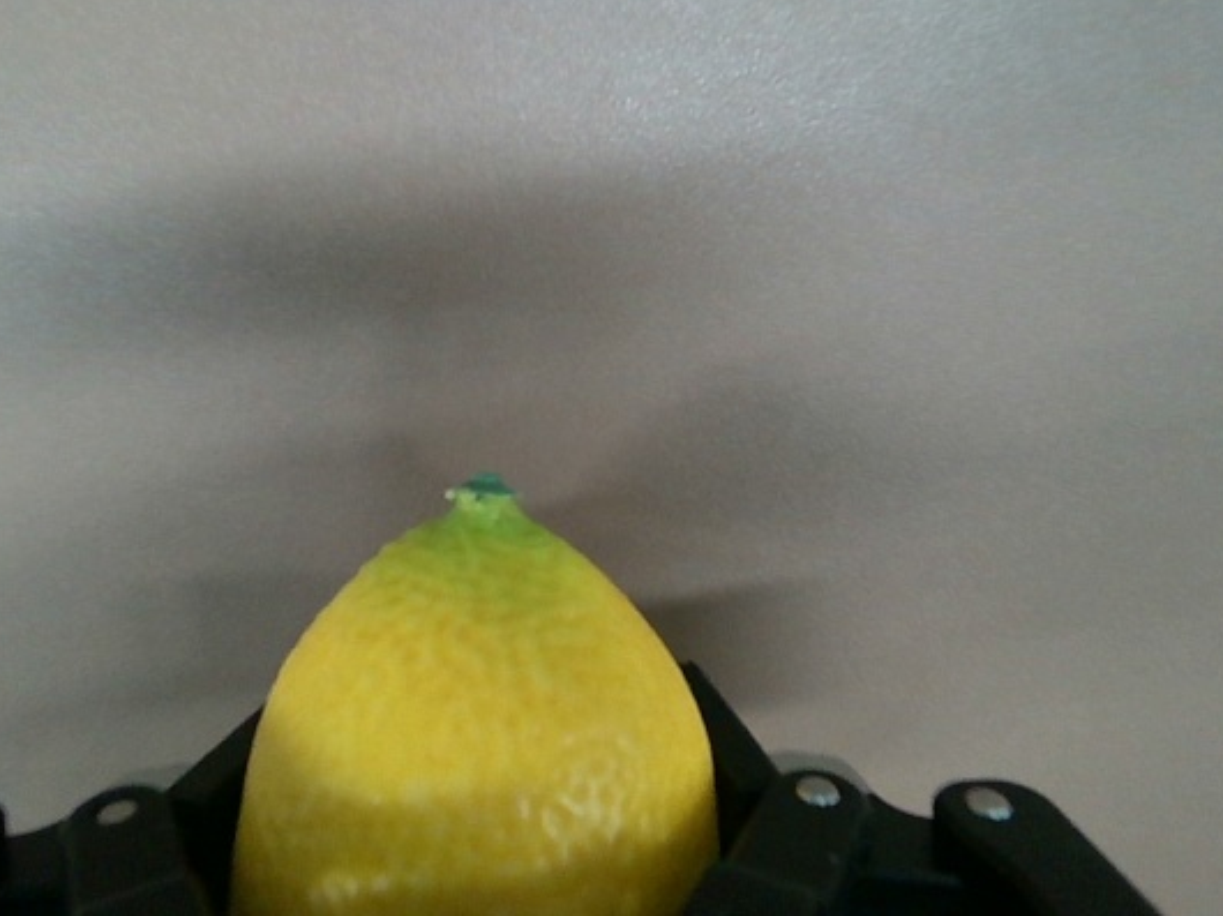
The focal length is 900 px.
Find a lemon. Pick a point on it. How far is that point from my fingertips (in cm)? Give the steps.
Where the fingertips would meet: at (500, 691), depth: about 16.4 cm
Lemon: at (478, 744), depth: about 10.9 cm
Forward = object depth - fingertip depth = 10.9 - 16.4 = -5.5 cm
Right of the fingertips: about 0.1 cm
Down from the fingertips: about -1.3 cm
Total distance = sqrt(forward^2 + right^2 + down^2) = sqrt((-5.5)^2 + 0.1^2 + (-1.3)^2) = 5.7 cm
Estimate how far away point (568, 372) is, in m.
0.168
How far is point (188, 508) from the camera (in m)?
0.172
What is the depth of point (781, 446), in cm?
17.3
